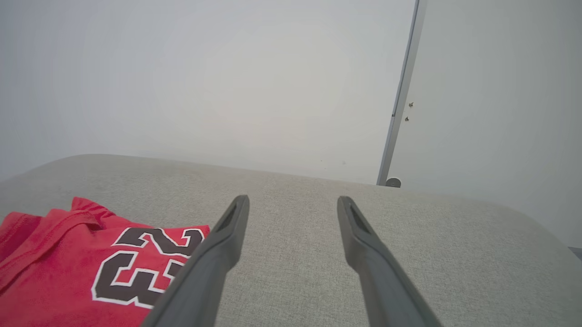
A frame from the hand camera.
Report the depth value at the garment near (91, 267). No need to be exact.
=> 7 inches
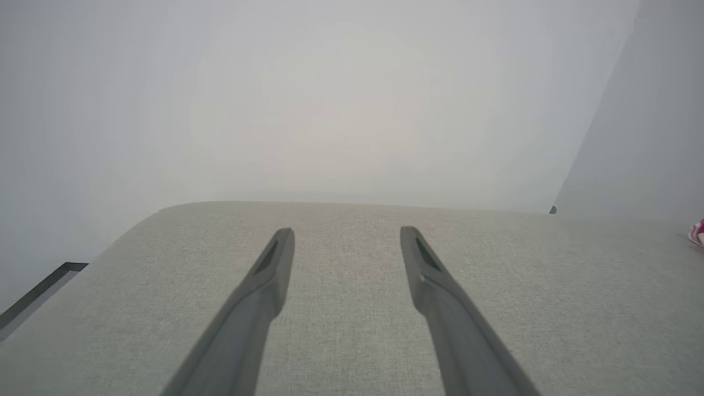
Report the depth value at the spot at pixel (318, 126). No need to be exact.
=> 23 inches
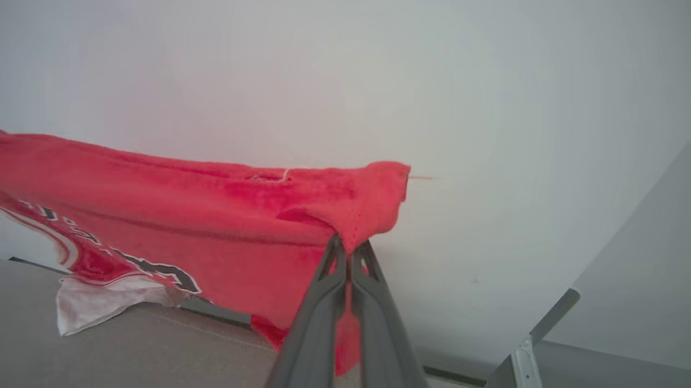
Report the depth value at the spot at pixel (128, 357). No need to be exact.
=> 8 inches
